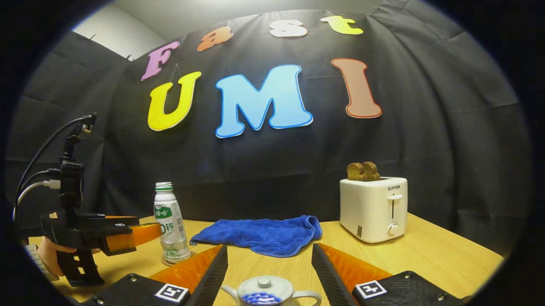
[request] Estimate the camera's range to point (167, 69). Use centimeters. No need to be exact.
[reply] The depth is 78 cm.
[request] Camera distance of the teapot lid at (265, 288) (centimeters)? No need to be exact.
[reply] Approximately 13 cm.
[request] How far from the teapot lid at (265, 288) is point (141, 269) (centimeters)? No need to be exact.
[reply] Just about 30 cm.
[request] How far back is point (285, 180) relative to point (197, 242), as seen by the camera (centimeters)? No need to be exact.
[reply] The gap is 20 cm.
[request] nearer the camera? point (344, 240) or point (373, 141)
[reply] That would be point (344, 240).
